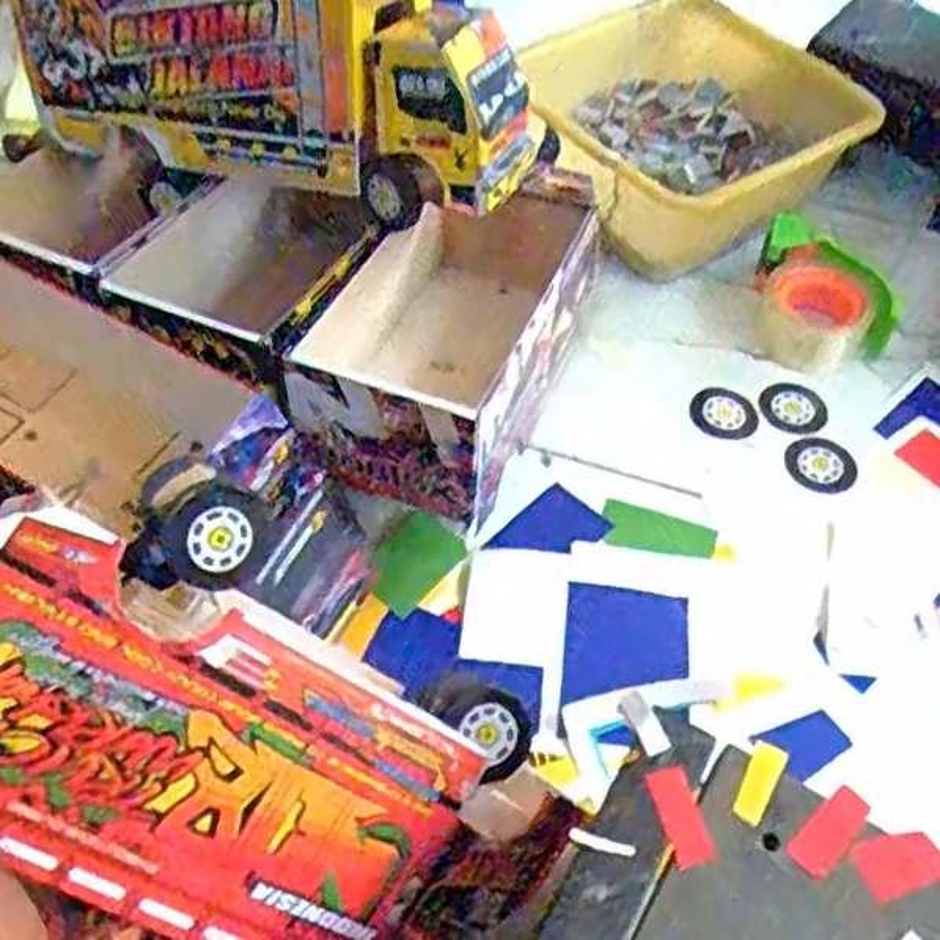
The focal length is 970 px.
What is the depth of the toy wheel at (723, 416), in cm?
82.6
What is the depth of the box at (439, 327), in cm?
70.0
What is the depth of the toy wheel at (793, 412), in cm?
83.3
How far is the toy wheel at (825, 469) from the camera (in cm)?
79.9
